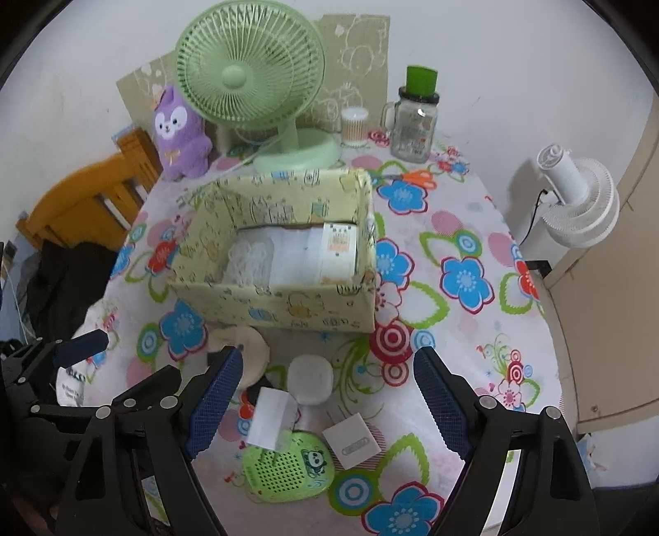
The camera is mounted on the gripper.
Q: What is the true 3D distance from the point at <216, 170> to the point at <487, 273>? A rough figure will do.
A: approximately 546 mm
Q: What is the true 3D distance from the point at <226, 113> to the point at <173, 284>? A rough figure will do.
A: approximately 252 mm
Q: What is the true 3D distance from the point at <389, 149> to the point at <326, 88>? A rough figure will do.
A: approximately 189 mm
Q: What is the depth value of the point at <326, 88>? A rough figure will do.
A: approximately 421 mm
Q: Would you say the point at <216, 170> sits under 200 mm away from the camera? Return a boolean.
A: false
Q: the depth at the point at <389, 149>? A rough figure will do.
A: approximately 462 mm
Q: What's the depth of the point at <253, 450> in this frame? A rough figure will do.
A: approximately 213 mm
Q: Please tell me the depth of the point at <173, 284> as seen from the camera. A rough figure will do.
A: approximately 210 mm
